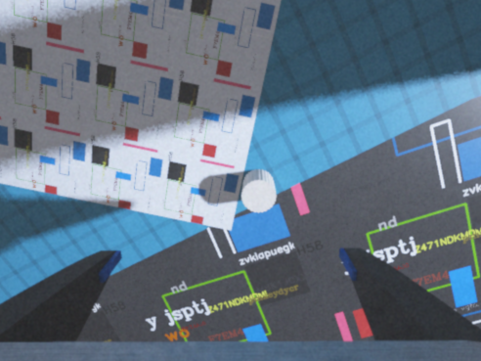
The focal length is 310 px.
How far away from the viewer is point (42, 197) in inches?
10.50

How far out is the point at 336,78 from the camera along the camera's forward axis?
228 mm

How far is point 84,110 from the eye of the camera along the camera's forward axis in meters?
0.243

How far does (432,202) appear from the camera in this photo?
255 mm

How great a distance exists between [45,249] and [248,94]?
8.87 inches

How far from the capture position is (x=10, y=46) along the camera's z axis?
0.232 metres

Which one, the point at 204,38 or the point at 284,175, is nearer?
the point at 204,38

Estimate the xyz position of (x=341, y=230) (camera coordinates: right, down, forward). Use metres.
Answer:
(0.086, 0.042, 0.266)

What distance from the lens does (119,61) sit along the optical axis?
232mm

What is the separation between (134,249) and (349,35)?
24.3cm

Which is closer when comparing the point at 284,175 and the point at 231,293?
the point at 284,175

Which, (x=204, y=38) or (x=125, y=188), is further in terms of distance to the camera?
(x=125, y=188)

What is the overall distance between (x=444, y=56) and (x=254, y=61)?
0.443ft

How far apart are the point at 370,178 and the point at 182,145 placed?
154 mm

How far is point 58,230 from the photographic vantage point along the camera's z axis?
27.6 centimetres

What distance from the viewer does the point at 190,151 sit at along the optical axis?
24.9 centimetres

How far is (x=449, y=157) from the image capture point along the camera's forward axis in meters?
0.244

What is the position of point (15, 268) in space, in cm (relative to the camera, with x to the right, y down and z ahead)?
(-20.7, 8.1, 28.9)

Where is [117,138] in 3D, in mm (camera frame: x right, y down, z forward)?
(-98, -33, 249)

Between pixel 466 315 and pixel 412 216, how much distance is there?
0.385 feet

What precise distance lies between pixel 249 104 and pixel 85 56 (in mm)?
126
